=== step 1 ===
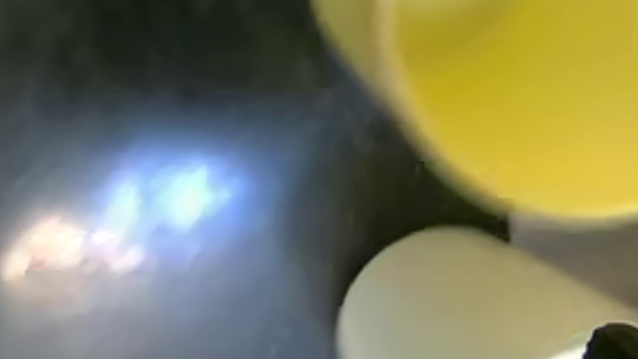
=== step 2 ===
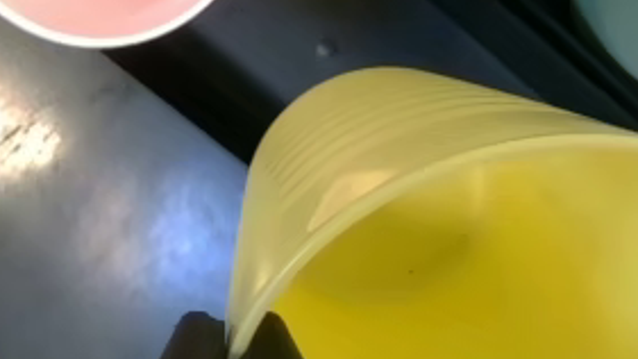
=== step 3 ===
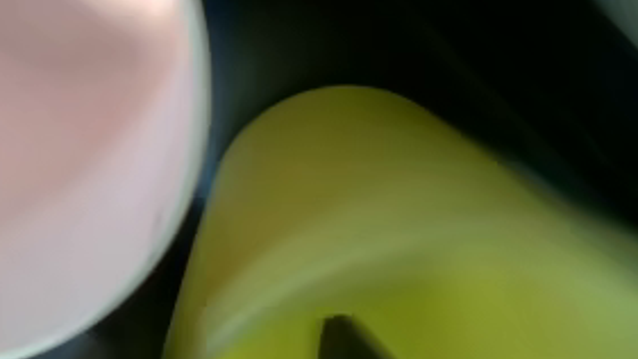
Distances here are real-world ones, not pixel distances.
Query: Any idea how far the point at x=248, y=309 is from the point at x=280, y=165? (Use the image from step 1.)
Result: about 4.2 cm
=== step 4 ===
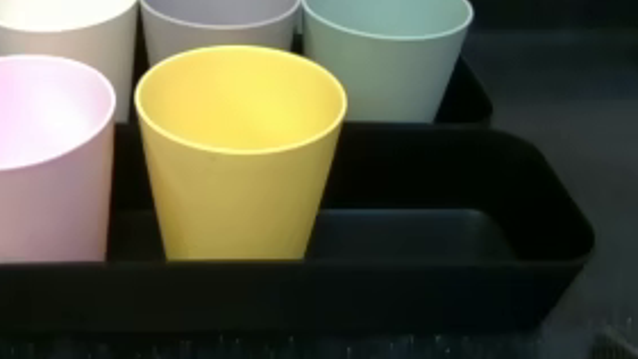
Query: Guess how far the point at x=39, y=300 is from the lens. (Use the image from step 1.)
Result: about 18.9 cm
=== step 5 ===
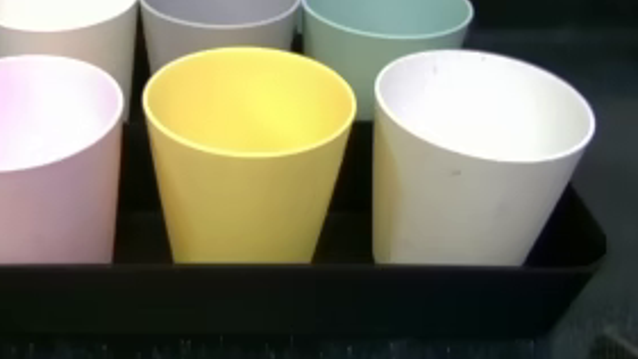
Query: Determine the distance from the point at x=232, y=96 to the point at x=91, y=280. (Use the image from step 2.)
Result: about 8.7 cm
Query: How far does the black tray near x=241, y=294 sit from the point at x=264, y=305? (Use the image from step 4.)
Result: about 1.1 cm
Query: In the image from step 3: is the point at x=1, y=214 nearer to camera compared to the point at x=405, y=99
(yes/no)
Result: yes
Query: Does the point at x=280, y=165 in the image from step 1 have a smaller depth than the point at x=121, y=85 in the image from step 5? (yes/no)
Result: yes
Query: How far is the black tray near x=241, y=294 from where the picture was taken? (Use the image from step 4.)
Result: about 26.6 cm
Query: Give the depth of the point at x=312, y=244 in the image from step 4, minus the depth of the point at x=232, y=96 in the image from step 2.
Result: 7.8 cm
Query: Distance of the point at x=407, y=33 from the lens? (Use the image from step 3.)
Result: about 15.8 cm
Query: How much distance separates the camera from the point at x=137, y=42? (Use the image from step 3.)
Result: about 14.3 cm
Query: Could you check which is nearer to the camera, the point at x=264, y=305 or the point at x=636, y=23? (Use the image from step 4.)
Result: the point at x=264, y=305
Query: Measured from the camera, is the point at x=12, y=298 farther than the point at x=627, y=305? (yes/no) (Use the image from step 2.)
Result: yes
